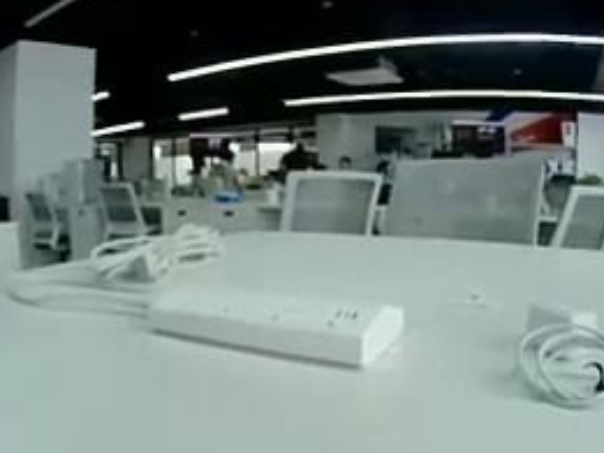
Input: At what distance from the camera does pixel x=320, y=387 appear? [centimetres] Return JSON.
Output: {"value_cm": 29.7}
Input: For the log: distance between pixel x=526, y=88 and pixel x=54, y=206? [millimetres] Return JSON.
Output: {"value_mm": 4413}
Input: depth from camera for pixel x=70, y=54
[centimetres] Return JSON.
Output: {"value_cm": 427.7}
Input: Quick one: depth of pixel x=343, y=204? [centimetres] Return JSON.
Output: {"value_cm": 204.9}
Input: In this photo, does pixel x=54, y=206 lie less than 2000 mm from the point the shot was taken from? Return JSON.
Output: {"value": false}
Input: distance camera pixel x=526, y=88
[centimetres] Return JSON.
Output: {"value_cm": 423.1}
